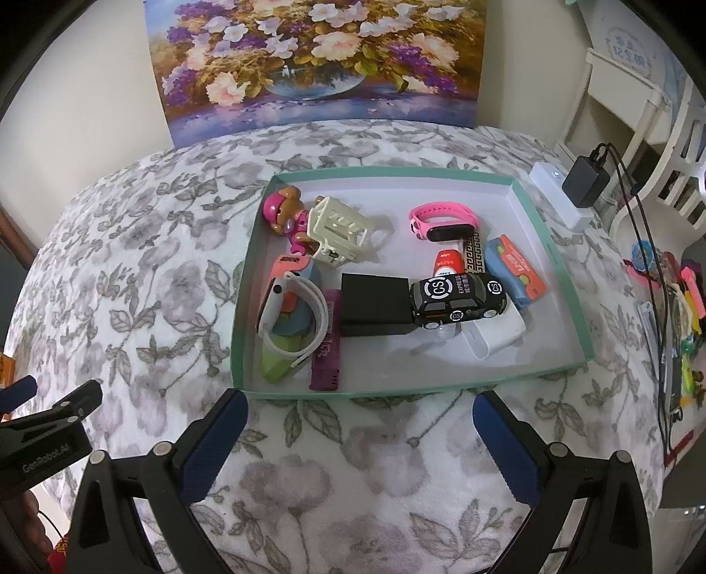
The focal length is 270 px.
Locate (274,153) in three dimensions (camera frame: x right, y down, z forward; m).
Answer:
(-0.122, -0.233, 0.340)

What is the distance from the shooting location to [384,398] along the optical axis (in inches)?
7.56

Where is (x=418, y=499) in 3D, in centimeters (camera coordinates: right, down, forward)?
(4.3, 13.4, 15.6)

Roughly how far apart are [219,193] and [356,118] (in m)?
0.266

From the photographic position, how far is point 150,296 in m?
0.237

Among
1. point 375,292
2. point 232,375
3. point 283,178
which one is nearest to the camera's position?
point 232,375

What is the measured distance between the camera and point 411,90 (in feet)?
1.110

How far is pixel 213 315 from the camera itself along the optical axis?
0.225m

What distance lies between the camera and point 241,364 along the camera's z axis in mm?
187

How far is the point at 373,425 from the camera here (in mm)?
183

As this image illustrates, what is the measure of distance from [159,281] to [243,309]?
143mm

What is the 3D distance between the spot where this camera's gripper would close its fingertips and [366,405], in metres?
0.069

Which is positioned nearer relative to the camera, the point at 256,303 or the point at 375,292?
the point at 375,292

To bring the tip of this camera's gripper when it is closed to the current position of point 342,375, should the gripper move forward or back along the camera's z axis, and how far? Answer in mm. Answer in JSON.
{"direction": "forward", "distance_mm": 70}

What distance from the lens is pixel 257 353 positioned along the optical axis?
8.07 inches

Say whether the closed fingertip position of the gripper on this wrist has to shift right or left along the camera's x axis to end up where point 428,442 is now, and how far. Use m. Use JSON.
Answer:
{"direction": "right", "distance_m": 0.050}

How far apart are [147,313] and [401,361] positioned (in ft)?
0.861

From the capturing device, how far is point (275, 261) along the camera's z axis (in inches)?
9.67

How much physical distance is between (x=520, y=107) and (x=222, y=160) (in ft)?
1.976

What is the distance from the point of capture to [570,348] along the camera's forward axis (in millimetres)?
197

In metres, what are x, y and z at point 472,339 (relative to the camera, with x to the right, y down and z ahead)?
(0.089, 0.022, 0.198)

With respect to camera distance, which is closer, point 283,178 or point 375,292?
point 375,292

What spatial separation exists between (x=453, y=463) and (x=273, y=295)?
17.3cm

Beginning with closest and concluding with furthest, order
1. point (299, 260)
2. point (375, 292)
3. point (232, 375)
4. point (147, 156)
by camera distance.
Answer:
point (232, 375)
point (375, 292)
point (299, 260)
point (147, 156)

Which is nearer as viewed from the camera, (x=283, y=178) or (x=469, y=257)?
(x=469, y=257)

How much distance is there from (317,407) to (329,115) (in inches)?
17.86

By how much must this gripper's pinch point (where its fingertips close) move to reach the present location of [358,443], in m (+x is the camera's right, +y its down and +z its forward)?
(0.000, 0.058, 0.048)
